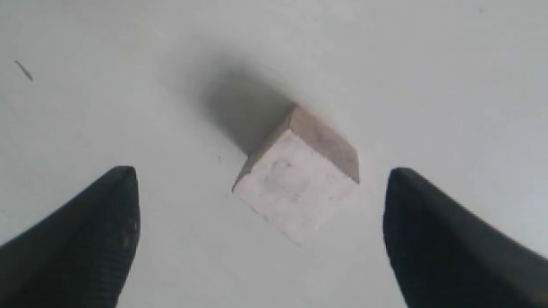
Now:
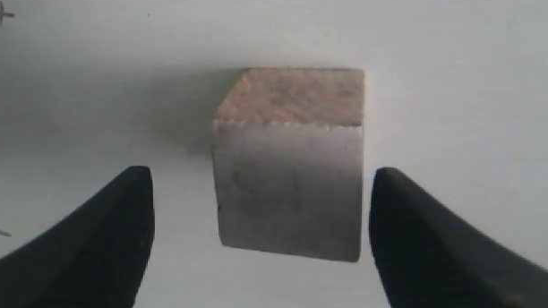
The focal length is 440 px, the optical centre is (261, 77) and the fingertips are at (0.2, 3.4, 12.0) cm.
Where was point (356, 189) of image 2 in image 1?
[331, 212]
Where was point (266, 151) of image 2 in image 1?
[302, 163]
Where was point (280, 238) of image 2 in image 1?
[270, 209]
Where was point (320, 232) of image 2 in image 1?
[294, 219]
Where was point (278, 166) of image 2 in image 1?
[302, 175]
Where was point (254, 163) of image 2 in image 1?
[290, 165]
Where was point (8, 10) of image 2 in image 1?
out of view
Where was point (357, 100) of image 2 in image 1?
[356, 168]
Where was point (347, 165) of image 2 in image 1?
[337, 198]
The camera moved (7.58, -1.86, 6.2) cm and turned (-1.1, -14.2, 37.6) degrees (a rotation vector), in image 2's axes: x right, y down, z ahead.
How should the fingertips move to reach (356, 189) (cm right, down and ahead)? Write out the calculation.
In image 1: (331, 212)
Lens distortion: small
With the camera's turn undone = (331, 212) rotated by (1.1, 14.2, -37.6) degrees = (516, 102)
Parallax in x = 516 - 356 = 160 px
Pixels from centre = 516 - 261 = 255 px
Depth = (focal length · move right - pixels from centre · move ahead) / parallax = (440 · 7.58 - 255 · 6.2) / 160 = (3335.2 - 1581) / 160 = 1754.2 / 160 = 11.0 cm
Right of the camera = (x - centre x) · depth / focal length = (356 - 261) · 11.0 / 440 = 2.4 cm
Down from the camera = (y - centre y) · depth / focal length = (189 - 77) · 11.0 / 440 = 2.8 cm
Offset = (right, down, depth) - fingertips = (2.4, 2.8, 11.0) - (0.2, 3.4, 12.0) = (2.2, -0.6, -1.0) cm
Between the fingers? maybe
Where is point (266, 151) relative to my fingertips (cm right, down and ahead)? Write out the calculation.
In image 1: (302, 163)
Lens distortion: small
With the camera's turn undone = (302, 163) rotated by (1.1, 14.2, -37.6) degrees = (454, 79)
Parallax in x = 454 - 266 = 188 px
Pixels from centre = 454 - 261 = 193 px
Depth = (focal length · move right - pixels from centre · move ahead) / parallax = (440 · 7.58 - 193 · 6.2) / 188 = (3335.2 - 1196.6) / 188 = 2138.6 / 188 = 11.4 cm
Right of the camera = (x - centre x) · depth / focal length = (266 - 261) · 11.4 / 440 = 0.1 cm
Down from the camera = (y - centre y) · depth / focal length = (151 - 77) · 11.4 / 440 = 1.9 cm
Offset = (right, down, depth) - fingertips = (0.1, 1.9, 11.4) - (0.2, 3.4, 12.0) = (-0.1, -1.5, -0.6) cm
Between the fingers? maybe
